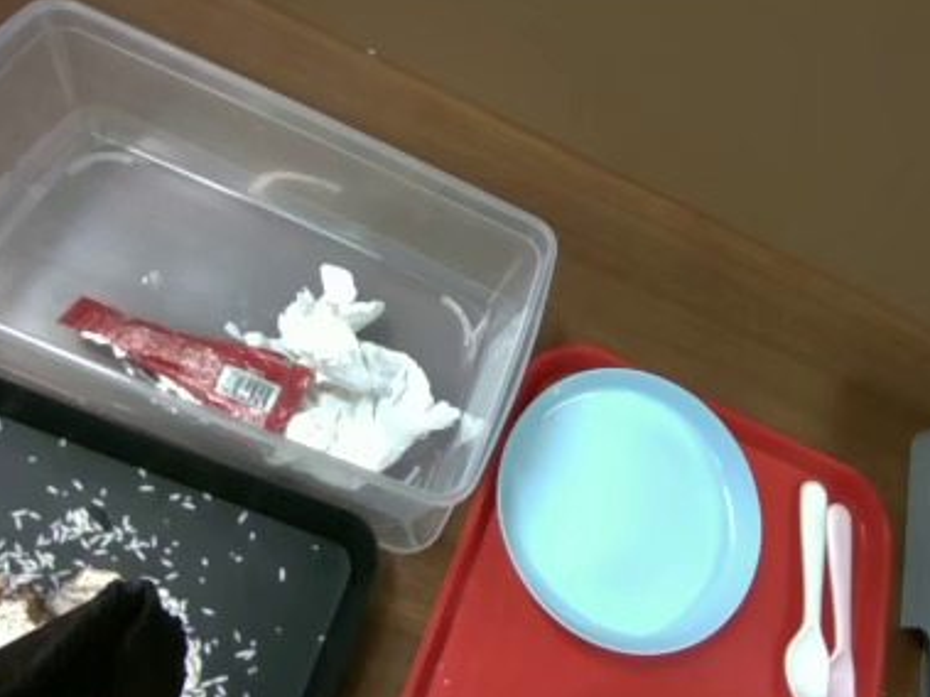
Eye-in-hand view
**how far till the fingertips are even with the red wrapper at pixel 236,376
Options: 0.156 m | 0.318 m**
0.318 m

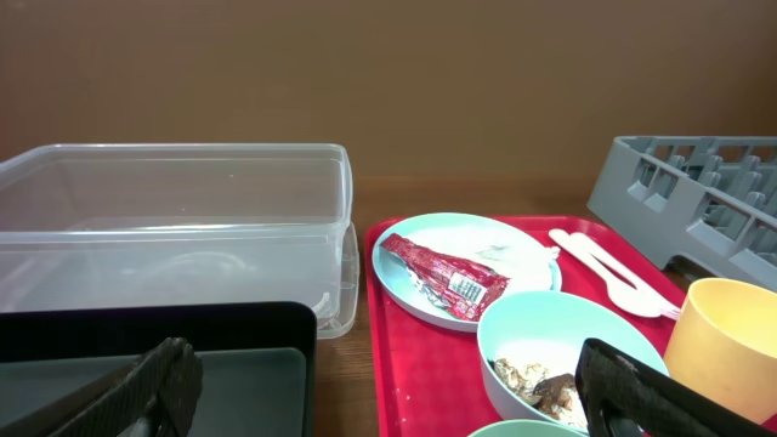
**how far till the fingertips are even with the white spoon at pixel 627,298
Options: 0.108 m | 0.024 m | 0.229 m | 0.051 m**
0.229 m

